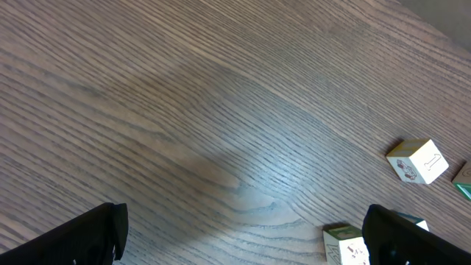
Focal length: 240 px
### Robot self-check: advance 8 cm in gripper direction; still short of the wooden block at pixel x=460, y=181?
yes

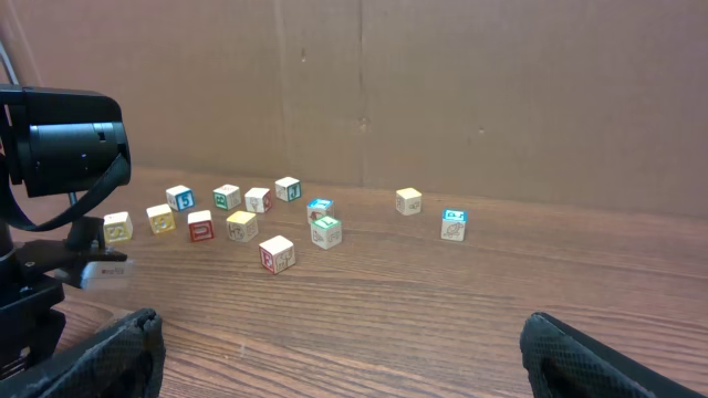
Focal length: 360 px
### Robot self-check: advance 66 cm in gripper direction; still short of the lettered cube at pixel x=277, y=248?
no

